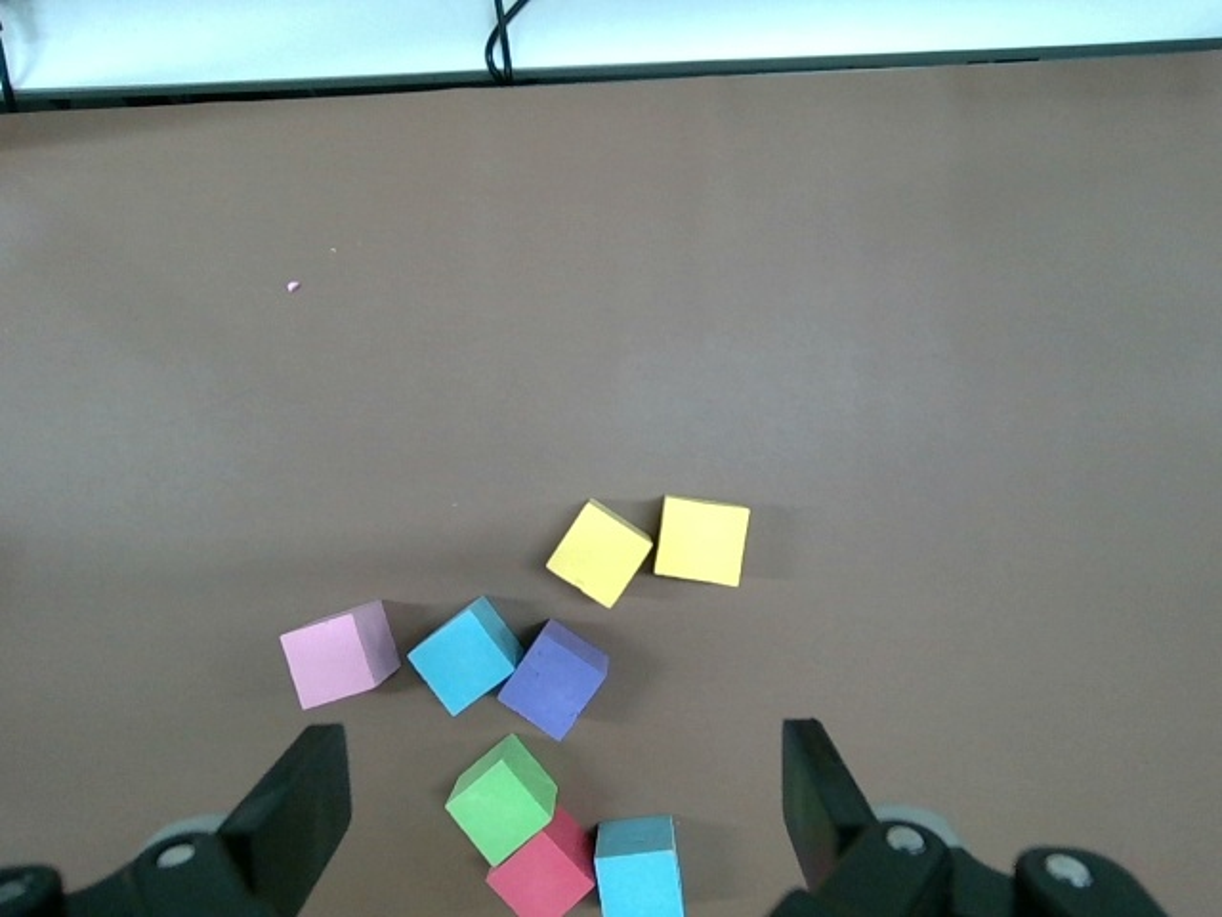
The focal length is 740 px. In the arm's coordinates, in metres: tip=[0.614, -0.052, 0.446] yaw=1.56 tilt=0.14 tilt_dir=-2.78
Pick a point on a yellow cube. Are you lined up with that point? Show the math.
Yellow cube: pixel (600, 554)
Spot straight below the gripper: (623, 549)
Gap right in the picture ≈ -0.018 m
Gap up in the picture ≈ -0.004 m
Picture right, in the arm's axes = (cos(yaw), sin(yaw)) = (cos(1.56), sin(1.56)) = (0.011, 1.000)
Picture up, in the arm's axes = (-sin(yaw), cos(yaw)) = (-1.000, 0.011)
Move = gap right × picture right + gap up × picture up = -0.018 × (0.011, 1.000) + (-0.004) × (-1.000, 0.011) = (0.004, -0.018) m
New position = tip + move = (0.614, -0.052) + (0.004, -0.018) = (0.618, -0.070) m
Distance to move = √(0.004² + (-0.018)²) = 0.018 m
Lined up (within 0.02 m)? 0.018 < 0.02, so yes
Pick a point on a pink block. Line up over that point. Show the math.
Pink block: pixel (340, 654)
Spot straight below the gripper: (623, 549)
Gap right in the picture ≈ -0.214 m
Gap up in the picture ≈ -0.076 m
Picture right, in the arm's axes = (cos(yaw), sin(yaw)) = (cos(1.56), sin(1.56)) = (0.011, 1.000)
Picture up, in the arm's axes = (-sin(yaw), cos(yaw)) = (-1.000, 0.011)
Move = gap right × picture right + gap up × picture up = -0.214 × (0.011, 1.000) + (-0.076) × (-1.000, 0.011) = (0.074, -0.215) m
New position = tip + move = (0.614, -0.052) + (0.074, -0.215) = (0.688, -0.267) m
Distance to move = √(0.074² + (-0.215)²) = 0.227 m
Lined up before moving (within 0.02 m)? 0.227 ≥ 0.02, so no
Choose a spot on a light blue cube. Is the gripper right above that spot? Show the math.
Light blue cube: pixel (472, 650)
Spot straight below the gripper: (623, 549)
Gap right in the picture ≈ -0.116 m
Gap up in the picture ≈ -0.075 m
Picture right, in the arm's axes = (cos(yaw), sin(yaw)) = (cos(1.56), sin(1.56)) = (0.011, 1.000)
Picture up, in the arm's axes = (-sin(yaw), cos(yaw)) = (-1.000, 0.011)
Move = gap right × picture right + gap up × picture up = -0.116 × (0.011, 1.000) + (-0.075) × (-1.000, 0.011) = (0.074, -0.117) m
New position = tip + move = (0.614, -0.052) + (0.074, -0.117) = (0.688, -0.169) m
Distance to move = √(0.074² + (-0.117)²) = 0.138 m
Lined up (within 0.02 m)? 0.138 ≥ 0.02, so no
